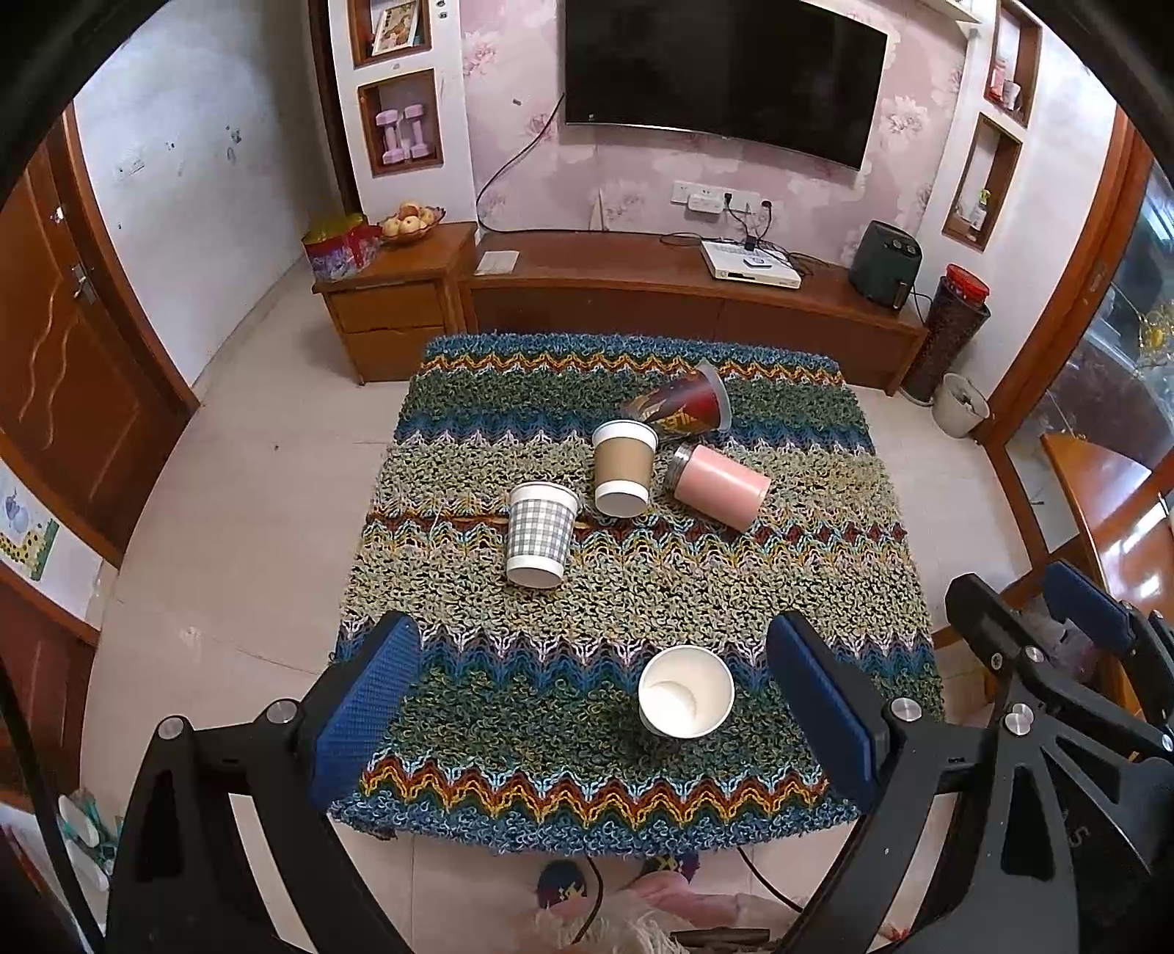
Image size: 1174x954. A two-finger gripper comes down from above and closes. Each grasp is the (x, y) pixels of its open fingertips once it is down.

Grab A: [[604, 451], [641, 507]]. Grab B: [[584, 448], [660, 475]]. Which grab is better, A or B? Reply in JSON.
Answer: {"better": "B", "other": "finger_hits_object"}

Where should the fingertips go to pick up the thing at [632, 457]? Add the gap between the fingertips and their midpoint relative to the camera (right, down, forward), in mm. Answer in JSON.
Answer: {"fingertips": [[583, 474], [660, 481]], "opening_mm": 80, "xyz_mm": [34, -13, 469]}

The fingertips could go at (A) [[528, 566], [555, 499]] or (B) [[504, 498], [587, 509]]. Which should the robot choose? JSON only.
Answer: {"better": "B", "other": "finger_hits_object"}

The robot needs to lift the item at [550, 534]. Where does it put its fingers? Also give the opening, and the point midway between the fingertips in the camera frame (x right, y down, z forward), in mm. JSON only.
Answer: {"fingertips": [[499, 536], [583, 540]], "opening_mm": 82, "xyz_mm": [-47, 46, 431]}

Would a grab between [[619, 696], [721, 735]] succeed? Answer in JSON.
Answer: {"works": true}

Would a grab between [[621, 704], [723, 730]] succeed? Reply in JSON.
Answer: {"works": true}

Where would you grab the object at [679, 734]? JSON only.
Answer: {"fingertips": [[646, 655], [709, 740]]}

